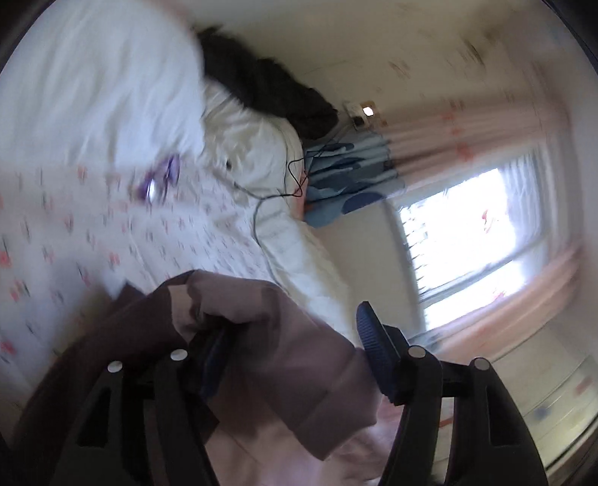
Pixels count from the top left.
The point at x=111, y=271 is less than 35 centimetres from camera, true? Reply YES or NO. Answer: YES
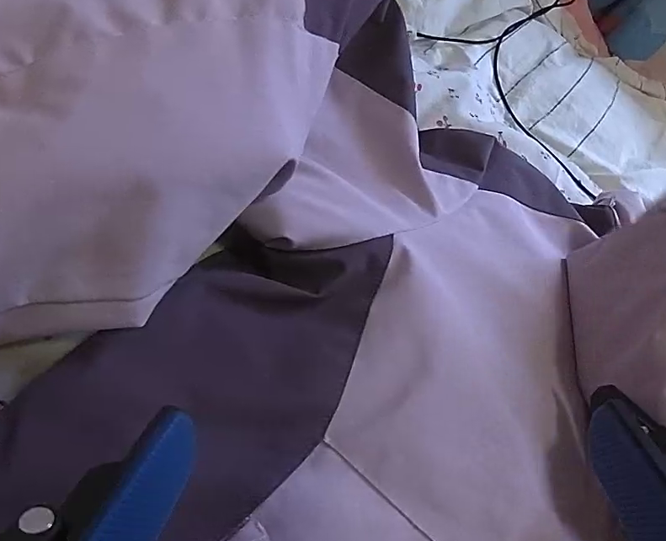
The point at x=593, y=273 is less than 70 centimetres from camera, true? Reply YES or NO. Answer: YES
